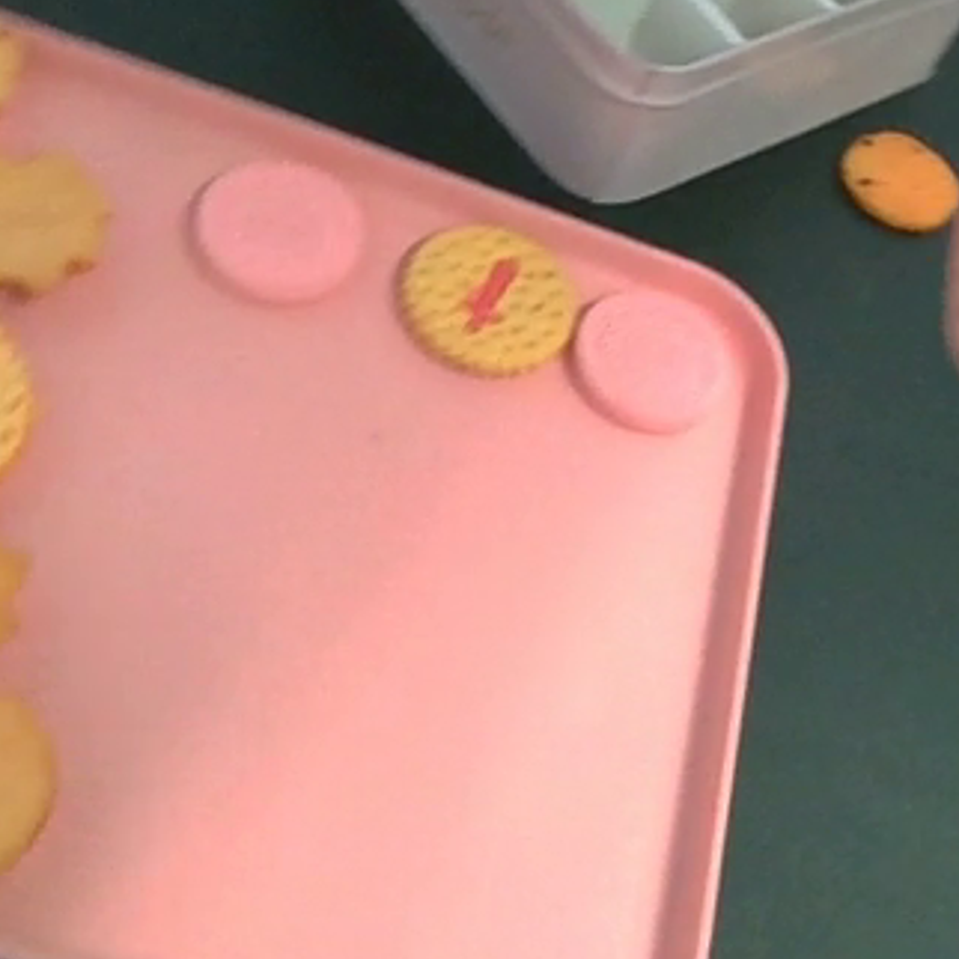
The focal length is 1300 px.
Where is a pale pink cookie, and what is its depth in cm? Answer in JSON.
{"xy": [278, 215], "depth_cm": 34.7}
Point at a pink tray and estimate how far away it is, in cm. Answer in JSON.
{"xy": [376, 656], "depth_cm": 29.3}
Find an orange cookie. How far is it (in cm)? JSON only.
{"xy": [16, 209], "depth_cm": 31.5}
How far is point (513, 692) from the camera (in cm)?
29.9
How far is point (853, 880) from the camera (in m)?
0.299
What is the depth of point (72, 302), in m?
0.318
